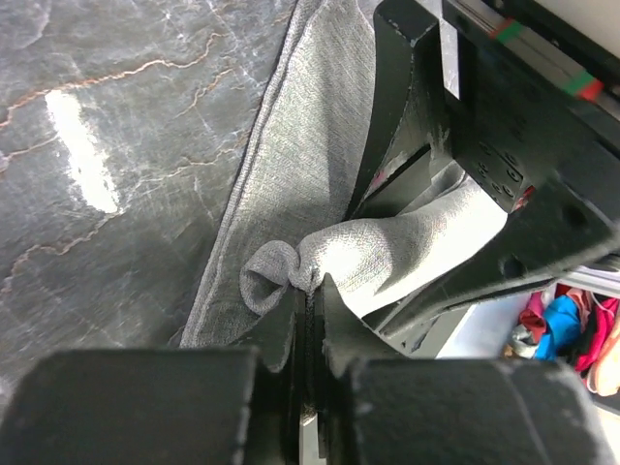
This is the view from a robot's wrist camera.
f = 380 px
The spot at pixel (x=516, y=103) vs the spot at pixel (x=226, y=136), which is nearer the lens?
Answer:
The spot at pixel (x=516, y=103)
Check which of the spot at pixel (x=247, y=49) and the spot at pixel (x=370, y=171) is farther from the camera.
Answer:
The spot at pixel (x=370, y=171)
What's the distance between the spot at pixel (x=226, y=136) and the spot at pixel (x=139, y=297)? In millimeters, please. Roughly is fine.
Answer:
63 mm
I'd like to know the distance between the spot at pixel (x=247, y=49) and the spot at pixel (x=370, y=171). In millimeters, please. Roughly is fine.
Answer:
67 mm
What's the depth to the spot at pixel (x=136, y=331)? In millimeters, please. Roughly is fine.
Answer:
126 mm
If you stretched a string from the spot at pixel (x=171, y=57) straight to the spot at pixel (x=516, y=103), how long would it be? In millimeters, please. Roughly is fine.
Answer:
102 mm
